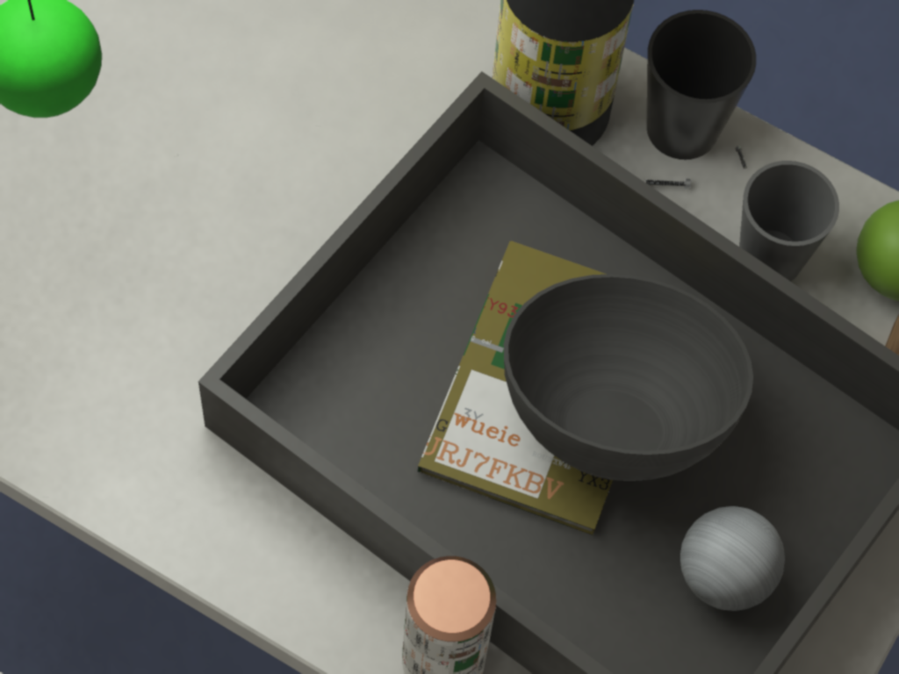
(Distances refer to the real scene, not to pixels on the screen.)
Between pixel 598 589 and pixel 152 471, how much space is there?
0.30 m

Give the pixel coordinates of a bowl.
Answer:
[625, 376]

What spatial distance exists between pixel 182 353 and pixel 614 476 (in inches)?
12.50

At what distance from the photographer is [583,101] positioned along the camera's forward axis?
5.042ft

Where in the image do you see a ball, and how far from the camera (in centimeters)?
(732, 558), 141.0 centimeters

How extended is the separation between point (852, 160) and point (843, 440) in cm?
87.4

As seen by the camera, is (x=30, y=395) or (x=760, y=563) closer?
(x=760, y=563)

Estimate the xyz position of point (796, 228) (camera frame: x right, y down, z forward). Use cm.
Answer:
(24.3, -7.6, 156.8)

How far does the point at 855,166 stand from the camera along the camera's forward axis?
7.663 feet

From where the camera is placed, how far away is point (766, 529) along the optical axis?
142.5cm

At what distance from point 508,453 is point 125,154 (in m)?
0.35

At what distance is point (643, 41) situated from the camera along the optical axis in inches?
94.07

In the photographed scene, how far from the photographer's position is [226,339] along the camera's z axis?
1.53 metres

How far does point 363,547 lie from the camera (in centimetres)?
147.4

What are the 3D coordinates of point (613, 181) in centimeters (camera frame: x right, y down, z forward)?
(11.1, -10.6, 152.0)

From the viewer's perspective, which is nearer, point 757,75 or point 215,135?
point 215,135

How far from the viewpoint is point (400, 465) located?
1.50 meters

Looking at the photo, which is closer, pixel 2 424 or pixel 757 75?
pixel 2 424

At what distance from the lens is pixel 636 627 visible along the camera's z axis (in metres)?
1.46
